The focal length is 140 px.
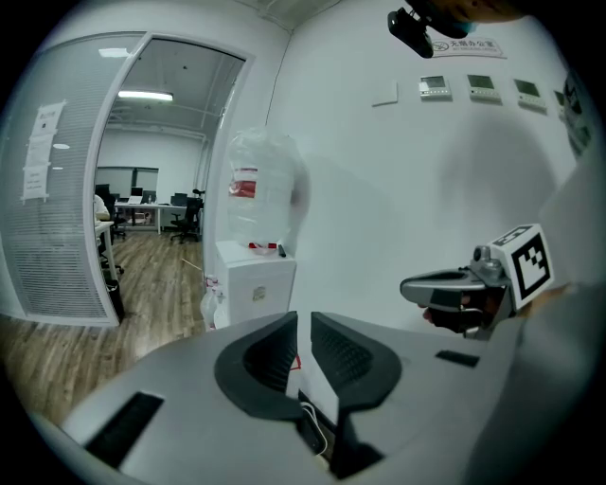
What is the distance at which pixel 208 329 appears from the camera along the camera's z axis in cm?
82.3

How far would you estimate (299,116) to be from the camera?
58.2 cm

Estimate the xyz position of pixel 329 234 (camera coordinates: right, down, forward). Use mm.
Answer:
(92, -27, 478)

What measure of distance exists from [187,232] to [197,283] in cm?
221.1

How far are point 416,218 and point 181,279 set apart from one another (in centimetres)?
226.3

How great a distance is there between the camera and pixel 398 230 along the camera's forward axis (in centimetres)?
31.7

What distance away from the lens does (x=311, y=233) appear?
0.54m

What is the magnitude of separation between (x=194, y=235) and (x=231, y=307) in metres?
3.70

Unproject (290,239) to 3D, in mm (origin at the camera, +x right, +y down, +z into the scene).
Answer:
(-56, -15, 640)

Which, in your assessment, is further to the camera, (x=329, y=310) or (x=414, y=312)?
(x=329, y=310)

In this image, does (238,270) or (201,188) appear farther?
(201,188)

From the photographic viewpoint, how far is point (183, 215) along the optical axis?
273.0cm

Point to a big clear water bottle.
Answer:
[258, 185]

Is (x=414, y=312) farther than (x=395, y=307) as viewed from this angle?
No

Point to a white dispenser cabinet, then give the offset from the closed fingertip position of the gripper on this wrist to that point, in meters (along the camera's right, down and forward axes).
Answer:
[253,283], offset (-0.187, 0.097, 0.383)

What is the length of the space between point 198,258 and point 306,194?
99.61 inches

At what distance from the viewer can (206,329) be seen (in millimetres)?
842

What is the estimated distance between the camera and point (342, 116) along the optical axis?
41.0cm

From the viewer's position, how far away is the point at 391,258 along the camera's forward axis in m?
0.33
